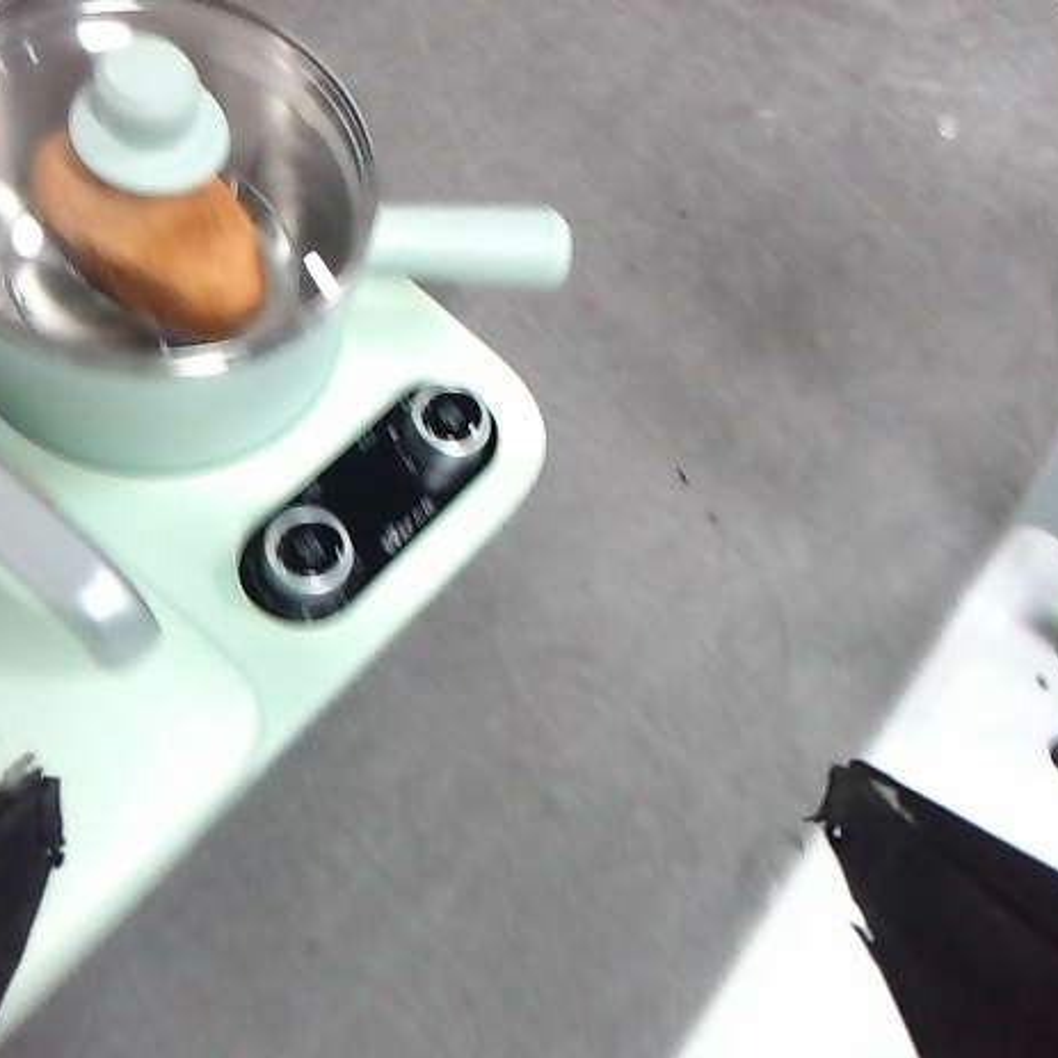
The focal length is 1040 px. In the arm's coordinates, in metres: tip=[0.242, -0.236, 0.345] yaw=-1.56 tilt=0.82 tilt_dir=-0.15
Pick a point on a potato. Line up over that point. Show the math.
Potato: at (151, 236)
Where the gripper would land: (316, 972)
Offset right in the image ≈ -0.073 m
Offset up in the image ≈ 0.216 m
Image right, in the arm's axes = (cos(yaw), sin(yaw)) = (cos(-1.56), sin(-1.56)) = (0.011, -1.000)
Image up, in the arm's axes = (-sin(yaw), cos(yaw)) = (1.000, 0.011)
Move = offset right * image right + offset up * image up = -0.073 * (0.011, -1.000) + 0.216 * (1.000, 0.011) = (0.215, 0.075) m
New position = tip + move = (0.242, -0.236) + (0.215, 0.075) = (0.457, -0.161) m
Distance to move = sqrt(0.215^2 + 0.075^2) = 0.228 m
Lined up to begin with (within 0.02 m)? 0.228 >= 0.02, so no
